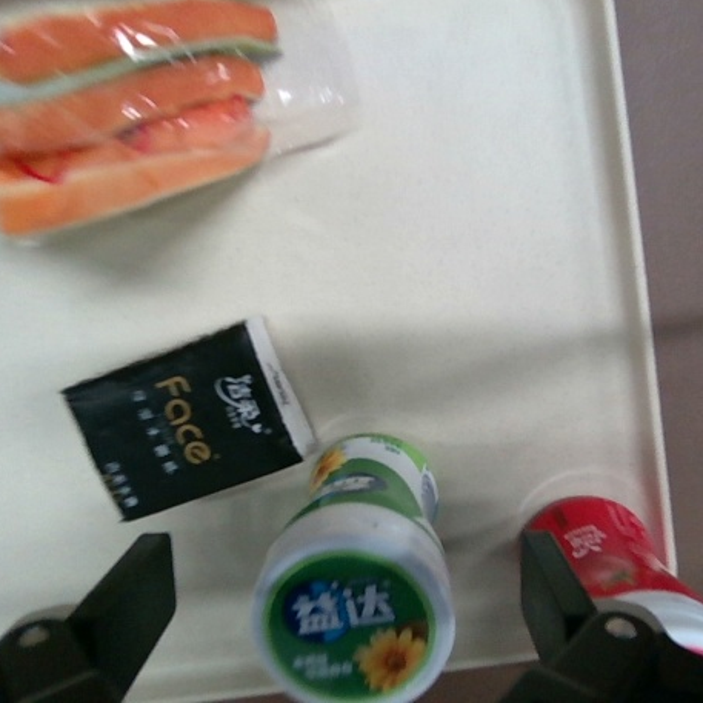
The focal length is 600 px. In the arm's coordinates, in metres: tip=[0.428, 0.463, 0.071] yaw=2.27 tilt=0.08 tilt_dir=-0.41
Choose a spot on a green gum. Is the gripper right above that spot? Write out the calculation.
Green gum: pixel (356, 571)
Spot straight below the gripper: (352, 538)
Offset right in the image ≈ 0.002 m
Offset up in the image ≈ -0.004 m
Image right, in the arm's axes = (cos(yaw), sin(yaw)) = (cos(2.27), sin(2.27)) = (-0.644, 0.765)
Image up, in the arm's axes = (-sin(yaw), cos(yaw)) = (-0.765, -0.644)
Move = offset right × image right + offset up × image up = 0.002 × (-0.644, 0.765) + (-0.004) × (-0.765, -0.644) = (0.002, 0.004) m
Target = tip + move = (0.428, 0.463) + (0.002, 0.004) = (0.430, 0.467) m
Length of the move = √(0.002² + 0.004²) = 0.004 m
Lined up (within 0.02 m)? 0.004 < 0.02, so yes
